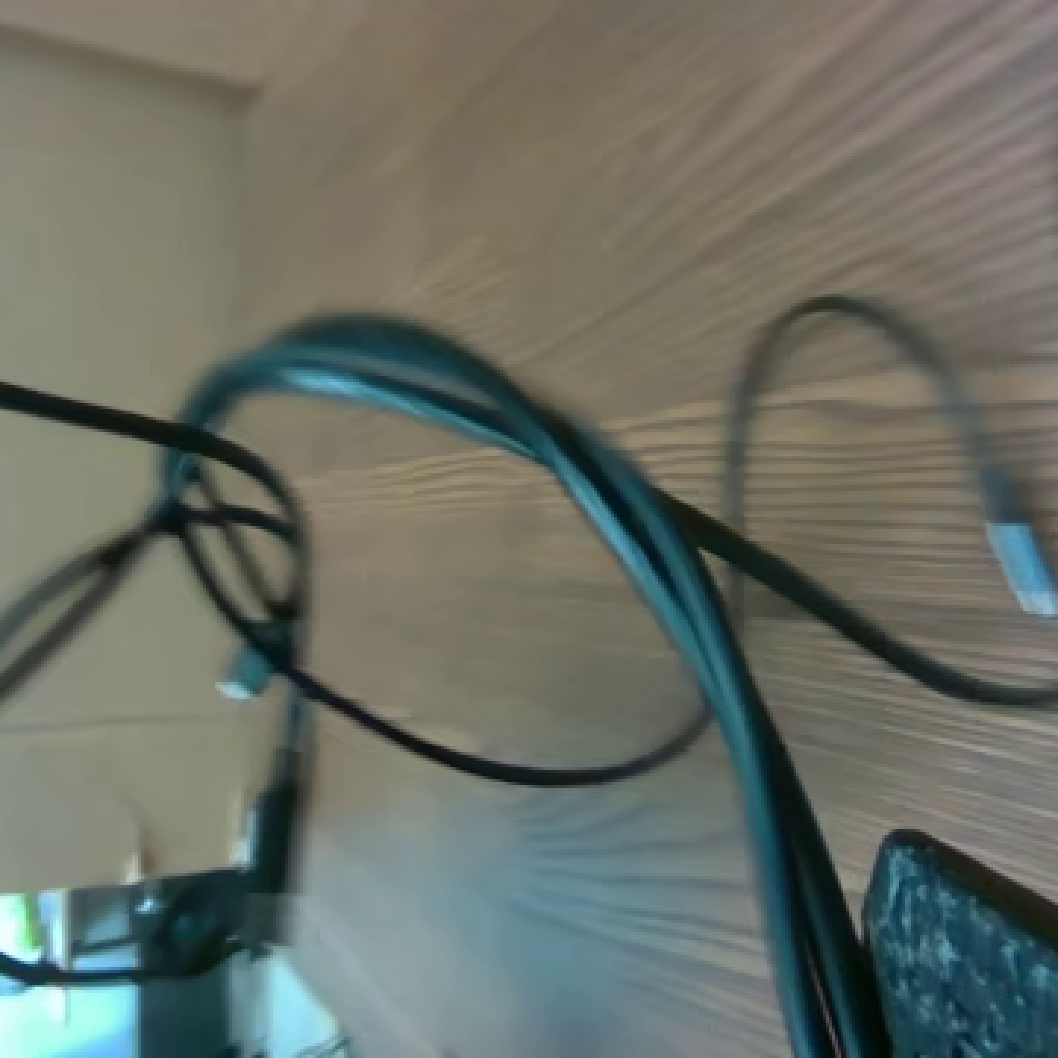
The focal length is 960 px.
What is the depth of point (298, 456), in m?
0.809
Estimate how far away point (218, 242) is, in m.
0.946
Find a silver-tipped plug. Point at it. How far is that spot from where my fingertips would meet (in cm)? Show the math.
Where the fingertips would meet: pixel (404, 874), depth ≈ 9.5 cm
Silver-tipped plug: pixel (1012, 533), depth ≈ 26.7 cm
Forward = object depth - fingertip depth = 26.7 - 9.5 = 17.2 cm
Right of the fingertips ≈ 17.1 cm
Down from the fingertips ≈ -3.2 cm
Total distance = sqrt(forward^2 + right^2 + down^2) = sqrt(17.2^2 + 17.1^2 + (-3.2)^2) = 24.5 cm
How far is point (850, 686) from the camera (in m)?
0.316
